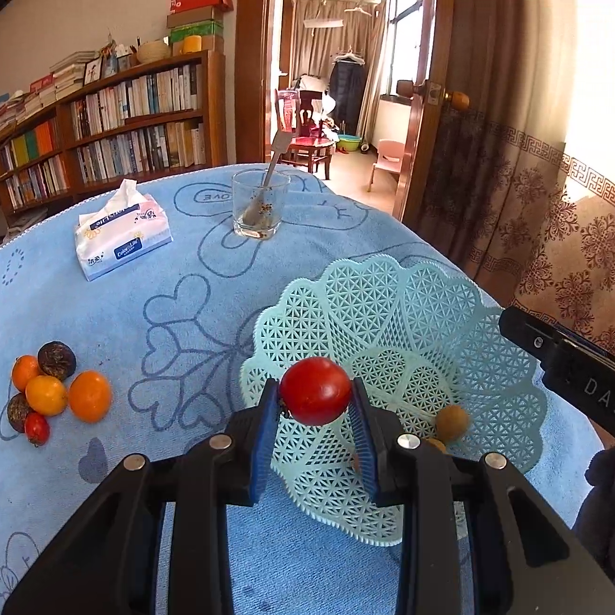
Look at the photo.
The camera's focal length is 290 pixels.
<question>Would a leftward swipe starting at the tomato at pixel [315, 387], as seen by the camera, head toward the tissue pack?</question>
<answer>Yes.</answer>
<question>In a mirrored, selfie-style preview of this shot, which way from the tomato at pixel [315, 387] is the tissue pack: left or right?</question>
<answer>Right.</answer>
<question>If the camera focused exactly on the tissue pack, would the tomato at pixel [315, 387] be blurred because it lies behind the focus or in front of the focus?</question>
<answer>In front of the focus.</answer>
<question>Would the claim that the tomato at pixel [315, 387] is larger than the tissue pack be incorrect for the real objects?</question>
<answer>Yes.</answer>
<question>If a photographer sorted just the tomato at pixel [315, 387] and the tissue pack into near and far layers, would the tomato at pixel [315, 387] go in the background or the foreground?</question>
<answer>The foreground.</answer>
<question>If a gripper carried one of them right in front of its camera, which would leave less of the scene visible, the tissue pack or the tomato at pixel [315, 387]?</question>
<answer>The tissue pack.</answer>
